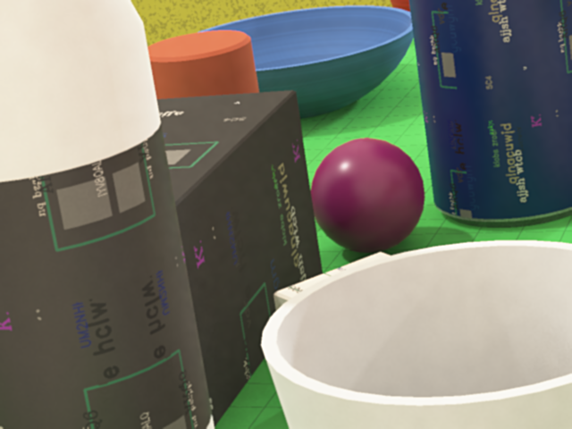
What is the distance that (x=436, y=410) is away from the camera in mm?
295

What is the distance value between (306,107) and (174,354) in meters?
0.418

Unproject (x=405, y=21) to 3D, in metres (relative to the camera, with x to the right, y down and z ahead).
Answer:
(0.061, -0.099, 0.838)

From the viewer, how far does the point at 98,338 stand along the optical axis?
0.367m

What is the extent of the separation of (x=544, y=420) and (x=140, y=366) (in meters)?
0.111

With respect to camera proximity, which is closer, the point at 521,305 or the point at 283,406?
the point at 283,406

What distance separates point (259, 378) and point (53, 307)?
0.166 metres

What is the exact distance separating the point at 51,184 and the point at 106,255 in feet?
0.069

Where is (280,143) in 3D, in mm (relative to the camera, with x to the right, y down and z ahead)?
(-2, -24, 554)

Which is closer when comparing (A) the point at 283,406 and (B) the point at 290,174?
(A) the point at 283,406

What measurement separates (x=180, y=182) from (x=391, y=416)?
7.83 inches

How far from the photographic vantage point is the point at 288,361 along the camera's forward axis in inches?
13.41

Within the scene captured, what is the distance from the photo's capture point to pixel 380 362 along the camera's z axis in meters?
0.368

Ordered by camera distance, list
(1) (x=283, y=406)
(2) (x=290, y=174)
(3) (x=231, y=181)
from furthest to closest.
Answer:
(2) (x=290, y=174) → (3) (x=231, y=181) → (1) (x=283, y=406)

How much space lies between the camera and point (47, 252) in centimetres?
35.8

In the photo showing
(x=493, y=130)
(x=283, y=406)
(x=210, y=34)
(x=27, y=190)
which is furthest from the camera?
(x=210, y=34)

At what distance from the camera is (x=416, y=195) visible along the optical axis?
598 mm

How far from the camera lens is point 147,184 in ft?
1.212

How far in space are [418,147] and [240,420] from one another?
0.270 m

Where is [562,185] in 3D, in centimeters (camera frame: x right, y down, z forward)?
(10.3, -1.1, 61.0)

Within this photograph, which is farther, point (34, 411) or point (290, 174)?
point (290, 174)

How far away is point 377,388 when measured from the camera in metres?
0.368

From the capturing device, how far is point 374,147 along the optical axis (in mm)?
598
